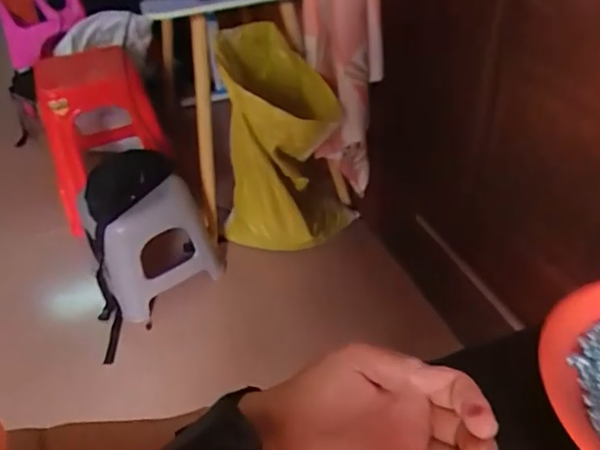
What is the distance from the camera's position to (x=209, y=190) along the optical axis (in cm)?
155.5

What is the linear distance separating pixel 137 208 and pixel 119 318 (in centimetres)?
33.6

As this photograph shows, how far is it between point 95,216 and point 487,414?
113.3 cm

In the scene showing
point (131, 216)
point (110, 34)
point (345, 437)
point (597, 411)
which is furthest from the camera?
point (110, 34)

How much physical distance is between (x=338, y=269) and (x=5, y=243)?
1385 mm

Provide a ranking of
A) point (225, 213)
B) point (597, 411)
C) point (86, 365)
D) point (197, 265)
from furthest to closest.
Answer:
point (86, 365), point (225, 213), point (197, 265), point (597, 411)

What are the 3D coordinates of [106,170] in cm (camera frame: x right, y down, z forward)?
(-69.1, -19.3, 184.3)

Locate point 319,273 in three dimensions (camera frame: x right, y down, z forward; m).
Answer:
(0.062, 0.151, 1.598)

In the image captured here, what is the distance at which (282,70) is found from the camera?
131.2 cm

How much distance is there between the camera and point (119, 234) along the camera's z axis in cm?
126.7

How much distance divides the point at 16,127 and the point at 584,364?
2.197m

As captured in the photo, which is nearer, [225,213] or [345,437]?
[345,437]

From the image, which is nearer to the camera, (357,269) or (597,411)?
(597,411)

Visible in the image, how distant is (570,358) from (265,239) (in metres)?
1.231

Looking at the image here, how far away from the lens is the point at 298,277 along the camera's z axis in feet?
5.238

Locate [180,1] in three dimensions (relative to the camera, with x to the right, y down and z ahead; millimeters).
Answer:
(-248, -464, 1071)

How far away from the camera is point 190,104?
7.139ft

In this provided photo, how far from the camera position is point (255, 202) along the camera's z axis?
148.2 cm

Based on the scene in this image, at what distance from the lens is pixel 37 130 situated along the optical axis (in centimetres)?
205.7

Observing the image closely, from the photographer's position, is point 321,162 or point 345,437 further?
point 321,162

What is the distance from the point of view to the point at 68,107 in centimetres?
146.3

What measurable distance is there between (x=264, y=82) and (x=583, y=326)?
1003mm

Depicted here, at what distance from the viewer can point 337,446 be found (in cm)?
29.4
